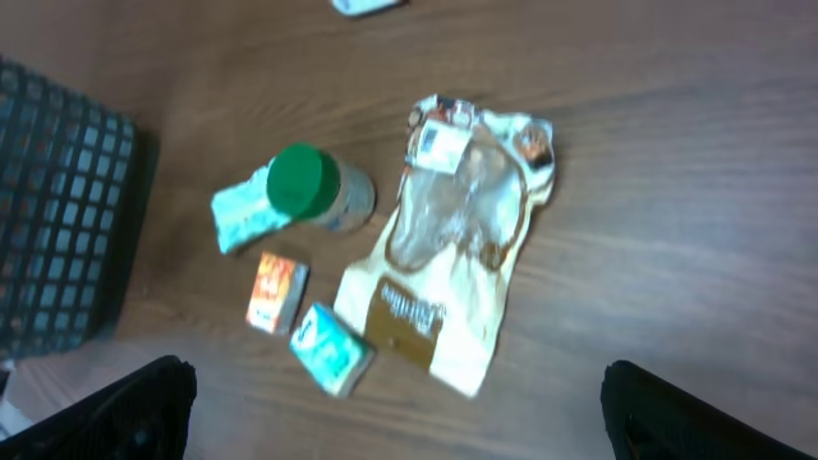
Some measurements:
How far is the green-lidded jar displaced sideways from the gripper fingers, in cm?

7.2 centimeters left

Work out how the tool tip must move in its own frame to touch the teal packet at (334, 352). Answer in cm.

6.6 centimeters left, 18.6 centimeters down, 22.2 centimeters forward

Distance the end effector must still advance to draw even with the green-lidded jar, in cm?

25.4 centimeters

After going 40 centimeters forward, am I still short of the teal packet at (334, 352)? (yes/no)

No

